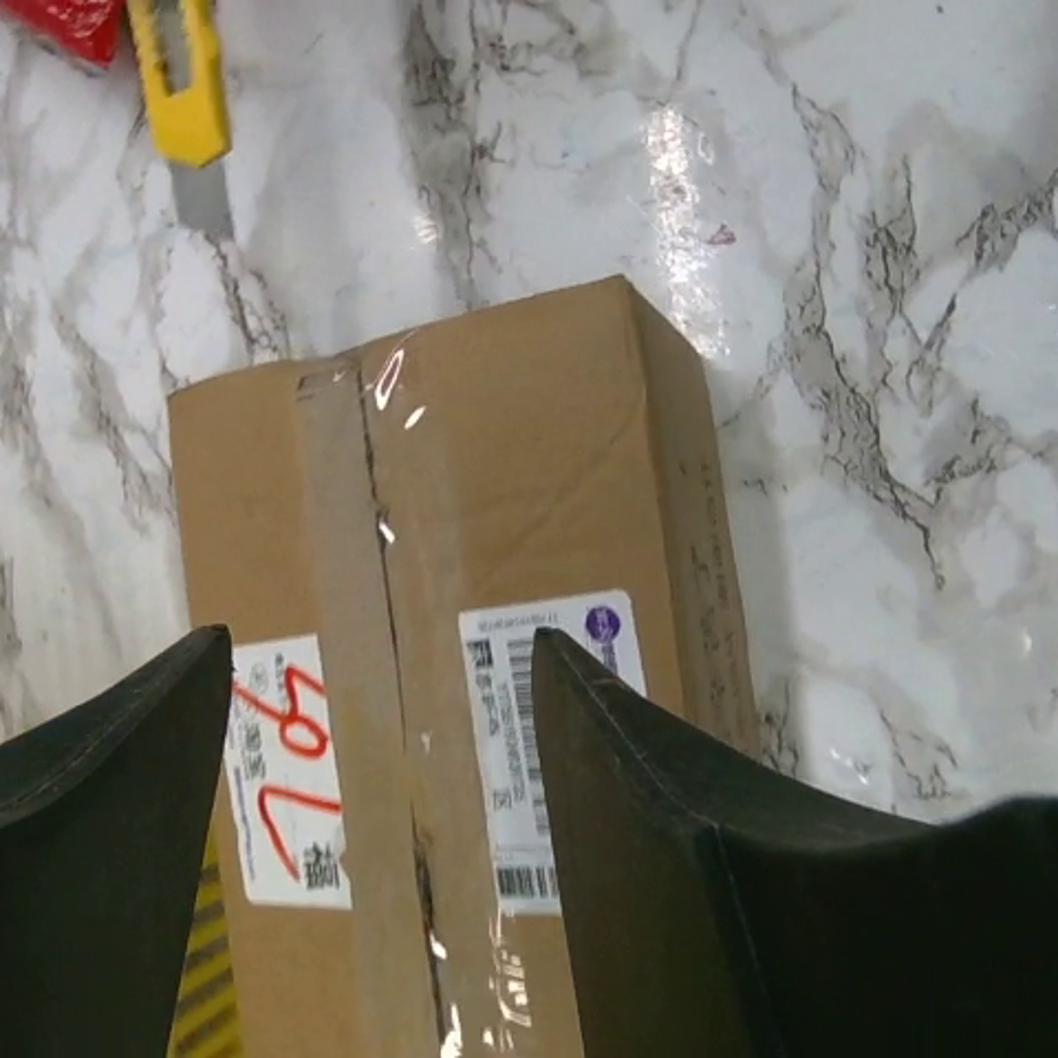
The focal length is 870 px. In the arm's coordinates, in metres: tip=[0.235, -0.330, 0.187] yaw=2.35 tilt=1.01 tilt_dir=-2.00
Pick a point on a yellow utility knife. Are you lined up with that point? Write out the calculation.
Yellow utility knife: pixel (177, 38)
Going straight down, the gripper lands at: (640, 610)
Gap right in the picture ≈ -0.074 m
Gap up in the picture ≈ 0.145 m
Picture right, in the arm's axes = (cos(yaw), sin(yaw)) = (cos(2.35), sin(2.35)) = (-0.703, 0.711)
Picture up, in the arm's axes = (-sin(yaw), cos(yaw)) = (-0.711, -0.703)
Move = gap right * picture right + gap up * picture up = -0.074 * (-0.703, 0.711) + 0.145 * (-0.711, -0.703) = (-0.051, -0.155) m
New position = tip + move = (0.235, -0.330) + (-0.051, -0.155) = (0.184, -0.485) m
Distance to move = sqrt((-0.051)^2 + (-0.155)^2) = 0.163 m
Lined up (within 0.02 m)? 0.163 >= 0.02, so no
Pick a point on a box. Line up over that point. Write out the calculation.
Box: pixel (441, 490)
Going straight down, the gripper lands at: (640, 610)
Gap right in the picture ≈ -0.024 m
Gap up in the picture ≈ 0.034 m
Picture right, in the arm's axes = (cos(yaw), sin(yaw)) = (cos(2.35), sin(2.35)) = (-0.703, 0.711)
Picture up, in the arm's axes = (-sin(yaw), cos(yaw)) = (-0.711, -0.703)
Move = gap right * picture right + gap up * picture up = -0.024 * (-0.703, 0.711) + 0.034 * (-0.711, -0.703) = (-0.007, -0.041) m
New position = tip + move = (0.235, -0.330) + (-0.007, -0.041) = (0.228, -0.371) m
Distance to move = sqrt((-0.007)^2 + (-0.041)^2) = 0.042 m
Lined up before moving (within 0.02 m)? 0.042 >= 0.02, so no
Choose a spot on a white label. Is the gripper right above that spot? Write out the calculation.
White label: pixel (281, 759)
Going straight down, the gripper lands at: (640, 610)
Gap right in the picture ≈ -0.078 m
Gap up in the picture ≈ -0.041 m
Picture right, in the arm's axes = (cos(yaw), sin(yaw)) = (cos(2.35), sin(2.35)) = (-0.703, 0.711)
Picture up, in the arm's axes = (-sin(yaw), cos(yaw)) = (-0.711, -0.703)
Move = gap right * picture right + gap up * picture up = -0.078 * (-0.703, 0.711) + (-0.041) * (-0.711, -0.703) = (0.084, -0.027) m
New position = tip + move = (0.235, -0.330) + (0.084, -0.027) = (0.319, -0.357) m
Distance to move = sqrt(0.084^2 + (-0.027)^2) = 0.088 m
Lined up (within 0.02 m)? 0.088 >= 0.02, so no
